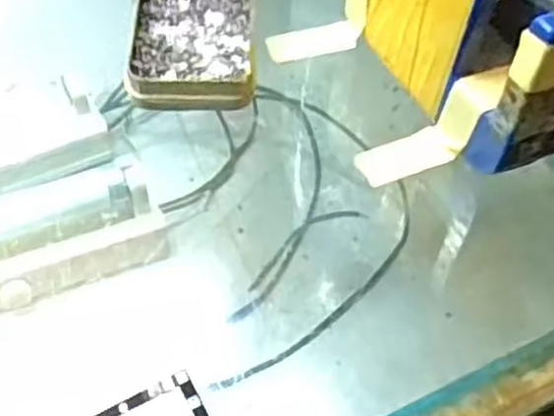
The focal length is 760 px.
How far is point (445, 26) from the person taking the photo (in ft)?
1.084

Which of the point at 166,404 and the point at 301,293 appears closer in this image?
the point at 166,404

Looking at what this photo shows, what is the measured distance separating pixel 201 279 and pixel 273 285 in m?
0.048

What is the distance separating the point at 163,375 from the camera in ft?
1.497

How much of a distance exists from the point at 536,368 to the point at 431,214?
10.21 inches

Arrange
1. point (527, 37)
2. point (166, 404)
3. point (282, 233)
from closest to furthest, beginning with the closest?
1. point (166, 404)
2. point (527, 37)
3. point (282, 233)

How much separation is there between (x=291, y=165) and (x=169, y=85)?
0.743ft

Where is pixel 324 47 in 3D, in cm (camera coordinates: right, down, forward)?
(2.4, -8.2, 39.6)

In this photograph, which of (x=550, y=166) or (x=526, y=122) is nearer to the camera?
(x=526, y=122)

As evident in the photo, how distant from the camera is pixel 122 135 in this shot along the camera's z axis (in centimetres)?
57.2

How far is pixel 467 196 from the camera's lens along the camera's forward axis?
1.808 ft

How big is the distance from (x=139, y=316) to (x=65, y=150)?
0.495 ft

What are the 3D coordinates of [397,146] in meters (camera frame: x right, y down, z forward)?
(0.053, -0.027, 0.347)

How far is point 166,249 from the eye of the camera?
519mm

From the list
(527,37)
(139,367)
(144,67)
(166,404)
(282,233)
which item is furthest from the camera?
(282,233)

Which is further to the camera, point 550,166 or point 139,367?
point 550,166

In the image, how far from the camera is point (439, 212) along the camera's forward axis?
1.775ft

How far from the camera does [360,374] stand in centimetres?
45.9

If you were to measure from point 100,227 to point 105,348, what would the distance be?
3.05 inches

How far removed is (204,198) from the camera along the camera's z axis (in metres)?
0.548

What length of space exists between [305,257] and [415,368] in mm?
105

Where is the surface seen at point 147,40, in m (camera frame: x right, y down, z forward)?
(-0.065, -0.084, 0.382)

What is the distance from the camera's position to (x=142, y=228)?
482 mm
